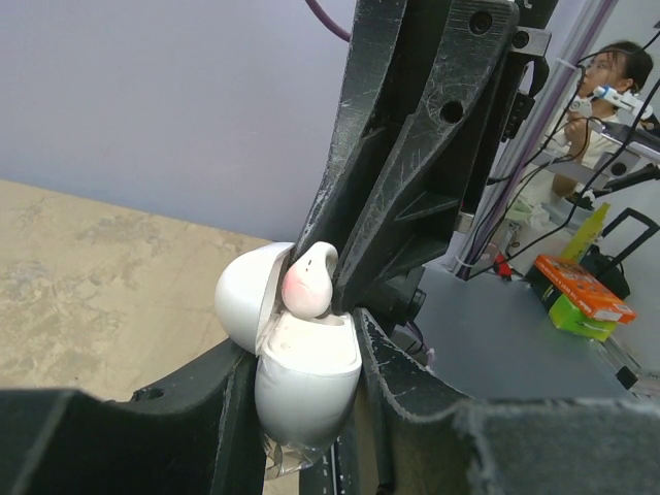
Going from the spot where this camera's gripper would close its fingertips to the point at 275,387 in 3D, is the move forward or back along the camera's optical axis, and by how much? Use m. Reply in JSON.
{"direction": "back", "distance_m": 0.063}

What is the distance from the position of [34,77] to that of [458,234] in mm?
769

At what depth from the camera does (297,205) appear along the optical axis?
75.0cm

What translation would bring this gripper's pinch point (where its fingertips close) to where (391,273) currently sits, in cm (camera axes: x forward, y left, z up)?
(1.1, -3.0, 1.5)

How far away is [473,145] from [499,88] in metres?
0.026

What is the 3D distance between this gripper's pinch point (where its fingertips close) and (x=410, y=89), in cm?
10.1

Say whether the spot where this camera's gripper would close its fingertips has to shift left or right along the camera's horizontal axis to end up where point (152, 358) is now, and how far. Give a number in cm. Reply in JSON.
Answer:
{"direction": "left", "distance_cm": 19.4}

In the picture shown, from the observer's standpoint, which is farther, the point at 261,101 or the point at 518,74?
the point at 261,101

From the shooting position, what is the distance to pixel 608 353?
73.0 centimetres

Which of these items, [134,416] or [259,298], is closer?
[134,416]

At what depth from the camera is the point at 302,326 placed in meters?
0.109

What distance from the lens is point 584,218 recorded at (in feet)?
2.839

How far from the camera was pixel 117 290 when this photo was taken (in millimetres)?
508

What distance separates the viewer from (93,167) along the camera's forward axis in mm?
685

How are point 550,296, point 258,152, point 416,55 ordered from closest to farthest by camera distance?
point 416,55
point 258,152
point 550,296

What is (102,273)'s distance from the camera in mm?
524

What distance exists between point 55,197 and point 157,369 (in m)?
0.398

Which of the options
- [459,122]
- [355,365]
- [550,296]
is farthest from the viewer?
[550,296]

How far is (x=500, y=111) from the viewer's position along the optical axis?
0.166 m

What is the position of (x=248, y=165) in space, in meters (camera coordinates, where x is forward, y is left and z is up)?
(0.704, 0.155, 0.149)

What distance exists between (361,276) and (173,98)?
24.58 inches

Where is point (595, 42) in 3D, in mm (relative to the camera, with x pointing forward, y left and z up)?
(614, -400, 321)

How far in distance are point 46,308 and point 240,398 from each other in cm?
48.7

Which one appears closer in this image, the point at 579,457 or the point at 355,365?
the point at 579,457

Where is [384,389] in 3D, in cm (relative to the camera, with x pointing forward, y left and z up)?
(7.5, -0.9, -2.6)

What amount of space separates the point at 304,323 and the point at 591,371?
732mm

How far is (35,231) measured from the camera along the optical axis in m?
0.556
